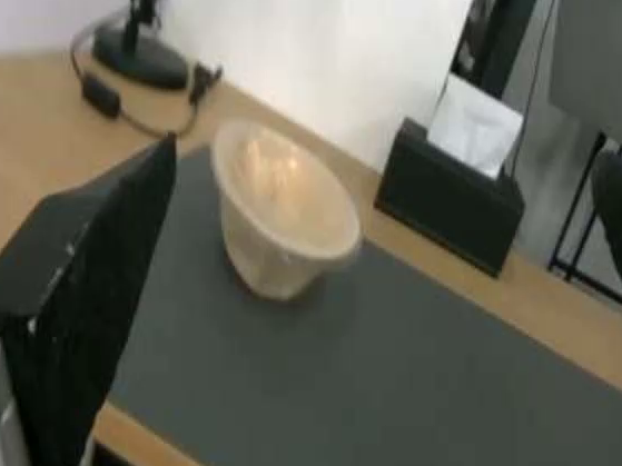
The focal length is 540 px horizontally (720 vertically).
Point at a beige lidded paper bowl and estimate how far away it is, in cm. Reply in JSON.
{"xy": [285, 207], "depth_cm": 57.4}
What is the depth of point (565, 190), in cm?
294.9
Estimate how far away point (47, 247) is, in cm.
8.7
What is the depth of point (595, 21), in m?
1.869
